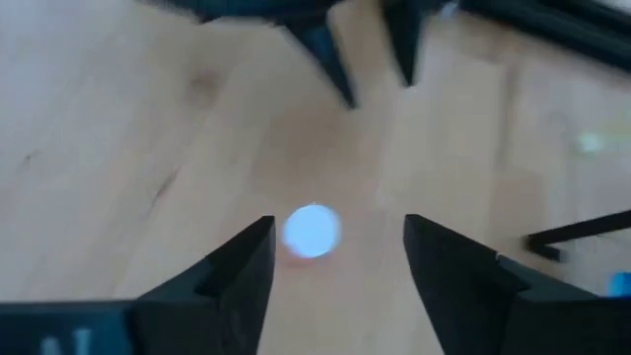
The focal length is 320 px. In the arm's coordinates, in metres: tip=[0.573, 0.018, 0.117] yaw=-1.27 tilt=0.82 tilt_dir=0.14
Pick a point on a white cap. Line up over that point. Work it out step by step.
White cap: pixel (311, 232)
Going straight down, the gripper lands at: (318, 259)
Gap right in the image ≈ -0.003 m
Gap up in the image ≈ 0.014 m
Image right, in the arm's axes = (cos(yaw), sin(yaw)) = (cos(-1.27), sin(-1.27)) = (0.296, -0.955)
Image up, in the arm's axes = (-sin(yaw), cos(yaw)) = (0.955, 0.296)
Move = gap right × image right + gap up × image up = -0.003 × (0.296, -0.955) + 0.014 × (0.955, 0.296) = (0.012, 0.007) m
New position = tip + move = (0.573, 0.018) + (0.012, 0.007) = (0.585, 0.025) m
Distance to move = √(0.012² + 0.007²) = 0.014 m
Already lined up (within 0.02 m)? 0.014 < 0.02, so yes
